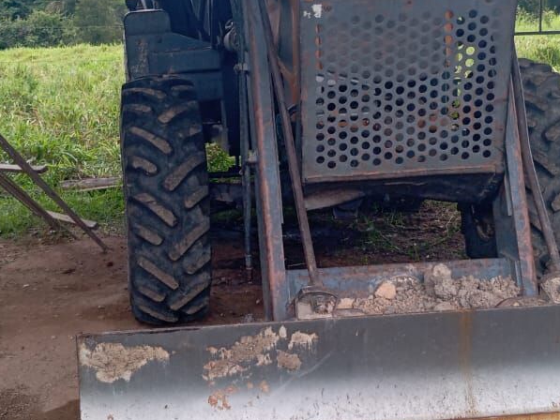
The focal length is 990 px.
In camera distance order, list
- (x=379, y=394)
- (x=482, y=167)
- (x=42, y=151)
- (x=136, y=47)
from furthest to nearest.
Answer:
(x=42, y=151) > (x=136, y=47) > (x=482, y=167) > (x=379, y=394)

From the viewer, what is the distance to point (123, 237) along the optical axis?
6.53 m

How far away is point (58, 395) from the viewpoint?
402 cm

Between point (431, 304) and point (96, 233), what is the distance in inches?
137

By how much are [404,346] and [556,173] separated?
1.36 metres

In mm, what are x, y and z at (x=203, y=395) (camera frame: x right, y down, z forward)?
(-240, 578, 3138)

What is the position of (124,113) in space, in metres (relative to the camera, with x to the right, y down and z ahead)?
(-0.70, -0.43, 4.43)

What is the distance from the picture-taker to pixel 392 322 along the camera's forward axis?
3.19 m

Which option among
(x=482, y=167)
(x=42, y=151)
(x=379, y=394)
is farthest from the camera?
(x=42, y=151)

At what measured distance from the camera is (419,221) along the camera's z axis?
252 inches

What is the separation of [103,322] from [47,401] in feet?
2.93

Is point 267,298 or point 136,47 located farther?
point 136,47

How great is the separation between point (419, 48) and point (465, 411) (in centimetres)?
130

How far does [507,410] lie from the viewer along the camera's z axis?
10.5 ft

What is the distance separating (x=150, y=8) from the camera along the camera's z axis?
21.3ft

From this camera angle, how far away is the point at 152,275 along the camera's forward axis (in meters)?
4.19

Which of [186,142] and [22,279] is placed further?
[22,279]

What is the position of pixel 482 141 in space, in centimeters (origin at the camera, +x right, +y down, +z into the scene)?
(78, -26, 380)

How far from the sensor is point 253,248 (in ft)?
19.5

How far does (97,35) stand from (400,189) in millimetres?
22342

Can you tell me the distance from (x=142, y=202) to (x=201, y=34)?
1.85m

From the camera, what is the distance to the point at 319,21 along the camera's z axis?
3.53 metres

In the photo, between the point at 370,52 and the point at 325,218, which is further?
the point at 325,218
